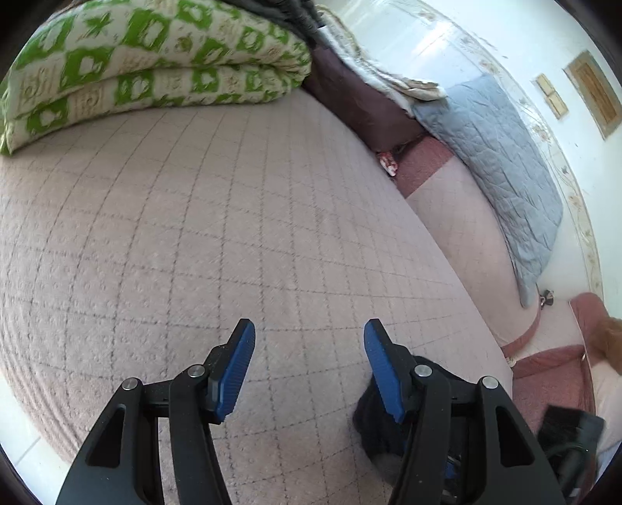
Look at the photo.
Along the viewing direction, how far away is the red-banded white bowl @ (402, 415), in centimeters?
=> not in this picture
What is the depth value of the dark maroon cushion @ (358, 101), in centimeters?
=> 44.5 centimeters
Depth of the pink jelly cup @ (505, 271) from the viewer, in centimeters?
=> no pink jelly cup visible
